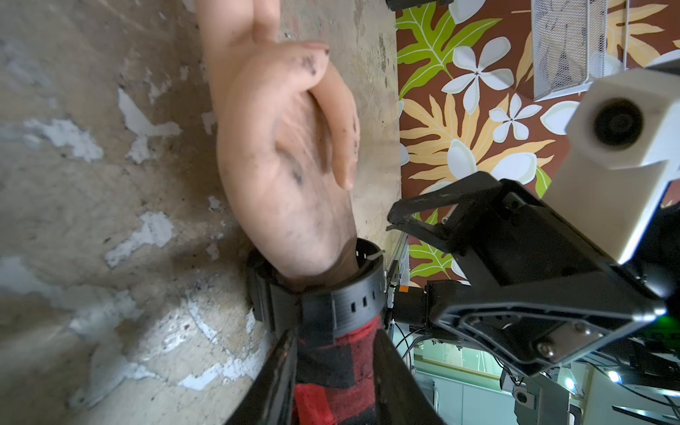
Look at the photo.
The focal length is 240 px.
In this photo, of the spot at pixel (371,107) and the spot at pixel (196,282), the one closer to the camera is the spot at pixel (196,282).
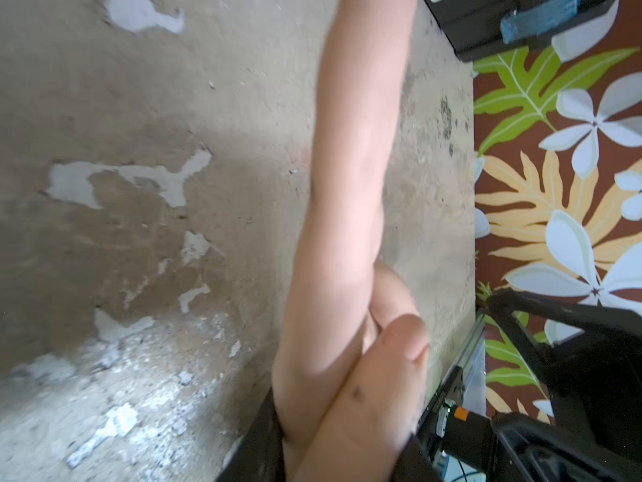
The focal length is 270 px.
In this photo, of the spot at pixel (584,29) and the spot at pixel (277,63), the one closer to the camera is the spot at pixel (277,63).
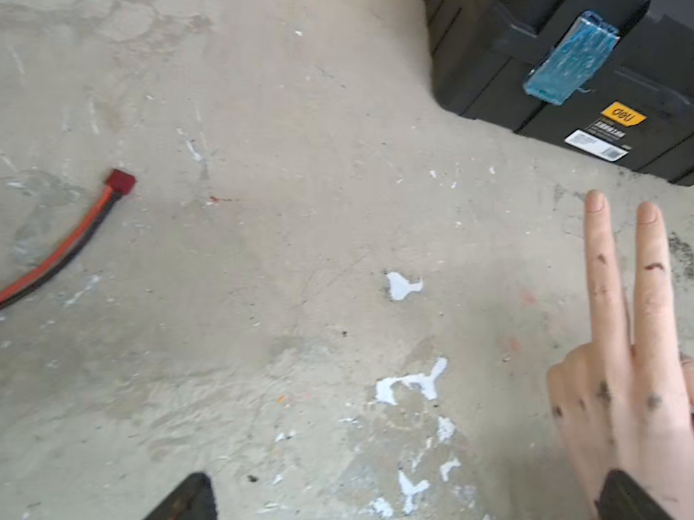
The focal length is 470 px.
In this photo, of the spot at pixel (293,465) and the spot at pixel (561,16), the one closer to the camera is the spot at pixel (293,465).
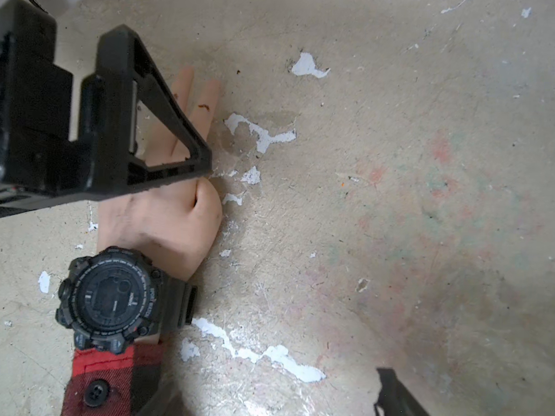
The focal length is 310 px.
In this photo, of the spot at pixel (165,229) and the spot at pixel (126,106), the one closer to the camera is the spot at pixel (126,106).
